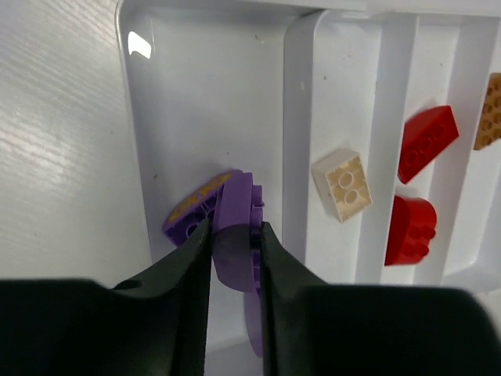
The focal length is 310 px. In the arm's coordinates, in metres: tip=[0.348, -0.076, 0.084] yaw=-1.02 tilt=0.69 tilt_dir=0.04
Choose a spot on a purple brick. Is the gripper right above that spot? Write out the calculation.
Purple brick: at (235, 205)
Where the gripper would land: (237, 226)
Error right in the picture ≈ -0.001 m
Error up in the picture ≈ 0.011 m
Picture right, in the arm's axes = (cos(yaw), sin(yaw)) = (cos(-1.02), sin(-1.02)) = (0.523, -0.852)
Picture up, in the arm's axes = (-sin(yaw), cos(yaw)) = (0.852, 0.523)
Move = error right · picture right + error up · picture up = -0.001 · (0.523, -0.852) + 0.011 · (0.852, 0.523) = (0.009, 0.007) m
New position = tip + move = (0.348, -0.076) + (0.009, 0.007) = (0.357, -0.069) m
Distance to move = √(0.009² + 0.007²) = 0.011 m
Lined up (within 0.02 m)? 0.011 < 0.02, so yes
